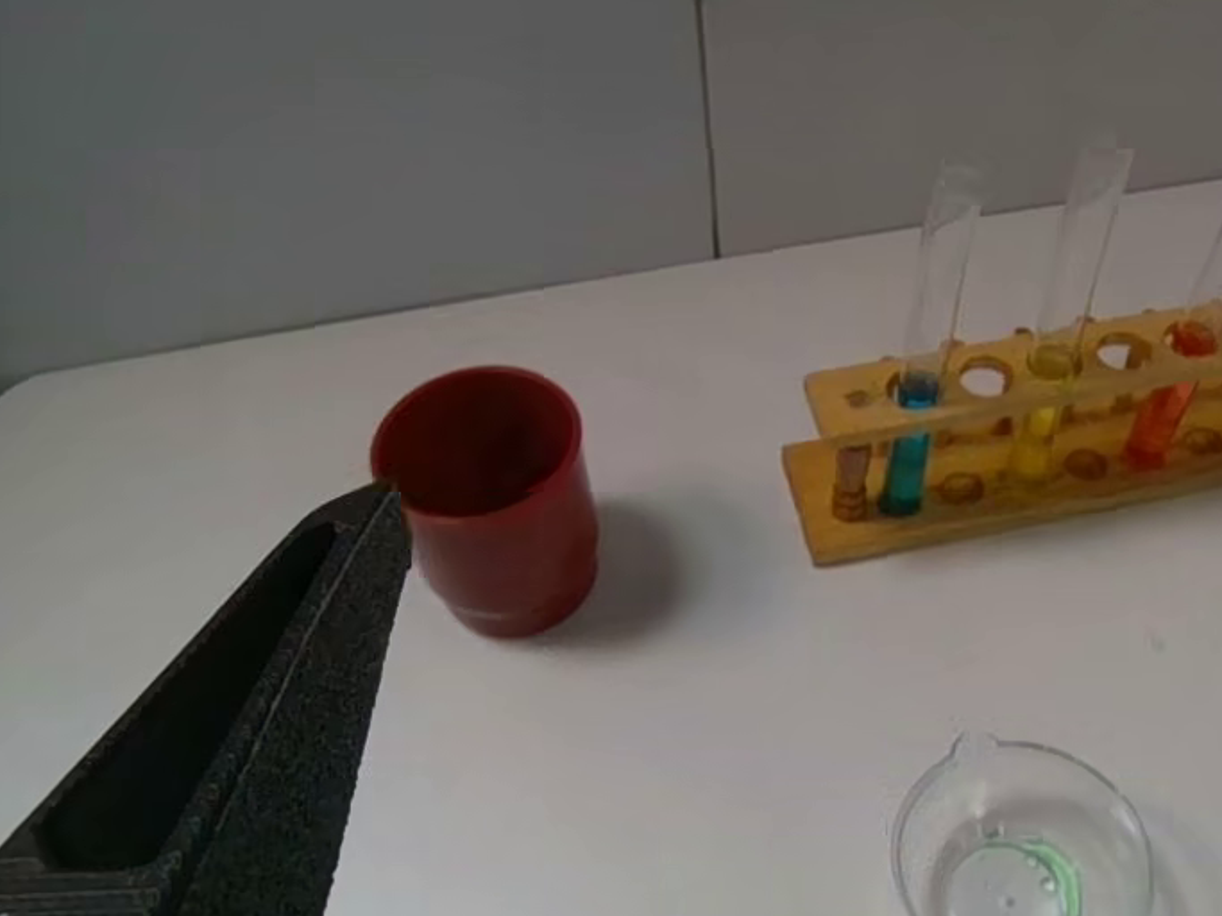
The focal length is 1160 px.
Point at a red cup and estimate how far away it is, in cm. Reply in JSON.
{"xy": [475, 453], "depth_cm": 49.6}
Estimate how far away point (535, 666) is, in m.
0.483
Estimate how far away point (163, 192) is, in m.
0.542
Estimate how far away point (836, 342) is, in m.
0.584
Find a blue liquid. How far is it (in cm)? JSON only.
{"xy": [920, 387], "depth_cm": 44.9}
